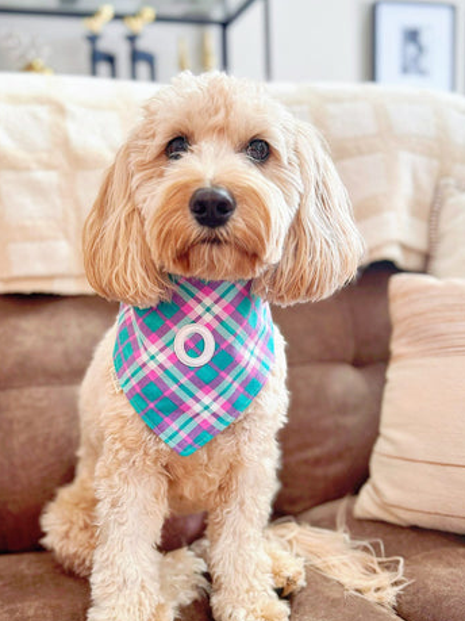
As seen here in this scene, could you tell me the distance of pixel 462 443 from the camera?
139 cm

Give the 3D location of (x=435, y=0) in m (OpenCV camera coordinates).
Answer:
(1.11, -1.70, 3.82)

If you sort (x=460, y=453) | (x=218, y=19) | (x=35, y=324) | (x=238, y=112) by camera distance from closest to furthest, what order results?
(x=238, y=112)
(x=460, y=453)
(x=35, y=324)
(x=218, y=19)

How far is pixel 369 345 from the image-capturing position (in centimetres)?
186

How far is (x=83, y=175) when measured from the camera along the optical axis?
1693mm

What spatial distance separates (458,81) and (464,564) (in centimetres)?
328

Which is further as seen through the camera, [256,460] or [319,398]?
[319,398]

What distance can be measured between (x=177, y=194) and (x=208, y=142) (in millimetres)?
153

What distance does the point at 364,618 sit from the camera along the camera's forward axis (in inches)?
45.7

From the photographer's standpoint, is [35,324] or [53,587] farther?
[35,324]

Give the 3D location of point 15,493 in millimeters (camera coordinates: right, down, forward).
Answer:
(-523, 440, 1561)

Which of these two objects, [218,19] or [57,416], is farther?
[218,19]

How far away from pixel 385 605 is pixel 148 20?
2.79 m

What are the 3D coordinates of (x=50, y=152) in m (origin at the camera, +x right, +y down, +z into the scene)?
(-0.46, -0.40, 1.68)

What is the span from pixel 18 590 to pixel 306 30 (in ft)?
10.6

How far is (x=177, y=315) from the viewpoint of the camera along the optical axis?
1.19 m

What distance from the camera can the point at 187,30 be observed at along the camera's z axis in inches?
139

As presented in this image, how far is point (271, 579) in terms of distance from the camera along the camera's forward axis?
128 cm

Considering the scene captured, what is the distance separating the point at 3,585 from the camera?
4.31 ft

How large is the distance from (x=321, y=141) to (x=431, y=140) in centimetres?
77

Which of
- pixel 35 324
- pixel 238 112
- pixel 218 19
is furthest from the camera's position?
pixel 218 19

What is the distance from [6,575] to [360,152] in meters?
1.37

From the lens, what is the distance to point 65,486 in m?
1.57
